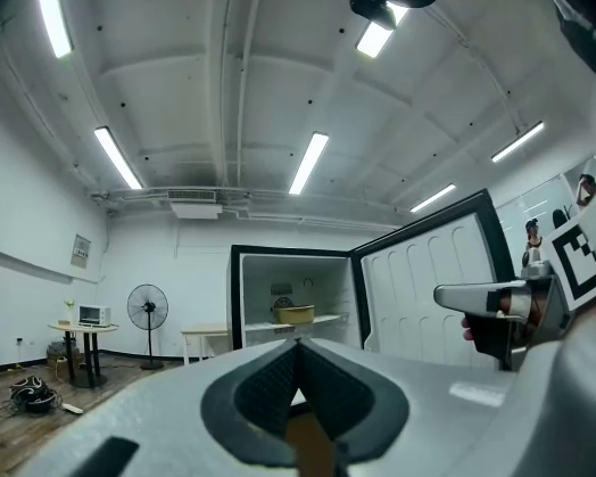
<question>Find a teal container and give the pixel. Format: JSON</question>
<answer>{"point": null}</answer>
<question>Say the depth of the point at (280, 179). Give it in meters. Format: JSON</question>
<answer>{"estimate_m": 3.63}</answer>
